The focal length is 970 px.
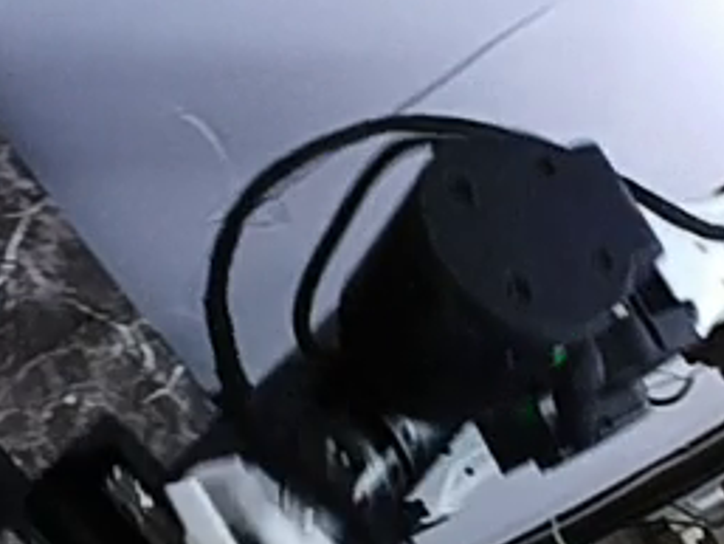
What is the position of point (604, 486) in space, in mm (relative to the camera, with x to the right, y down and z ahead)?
(226, 198, 866)

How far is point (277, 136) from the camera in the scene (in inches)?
30.35

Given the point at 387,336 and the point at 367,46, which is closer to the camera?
the point at 387,336

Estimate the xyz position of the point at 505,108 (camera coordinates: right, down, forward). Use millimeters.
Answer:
(114, -128, 753)

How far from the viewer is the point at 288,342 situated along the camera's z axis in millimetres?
837

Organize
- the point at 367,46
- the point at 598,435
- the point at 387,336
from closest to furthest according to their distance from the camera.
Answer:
the point at 387,336 → the point at 598,435 → the point at 367,46

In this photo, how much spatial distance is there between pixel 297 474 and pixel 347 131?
1.740 feet

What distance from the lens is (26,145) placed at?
778 mm

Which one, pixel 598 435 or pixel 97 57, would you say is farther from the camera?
pixel 97 57

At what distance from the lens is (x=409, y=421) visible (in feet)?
0.851

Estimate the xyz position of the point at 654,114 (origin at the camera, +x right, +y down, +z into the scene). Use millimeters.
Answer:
(237, -125, 748)

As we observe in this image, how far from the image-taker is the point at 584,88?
29.32 inches

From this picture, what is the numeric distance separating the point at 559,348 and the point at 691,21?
58.8 centimetres

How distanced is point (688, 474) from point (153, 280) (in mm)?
511

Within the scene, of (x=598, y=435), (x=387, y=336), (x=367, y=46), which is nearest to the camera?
(x=387, y=336)

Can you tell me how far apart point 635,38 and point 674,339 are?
1.527 feet

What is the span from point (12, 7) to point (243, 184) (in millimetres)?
244

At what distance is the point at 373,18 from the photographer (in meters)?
0.733

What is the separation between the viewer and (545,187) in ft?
0.770

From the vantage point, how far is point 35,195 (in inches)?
26.94

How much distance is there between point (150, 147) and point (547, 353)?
0.613 m

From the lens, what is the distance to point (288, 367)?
0.904 feet
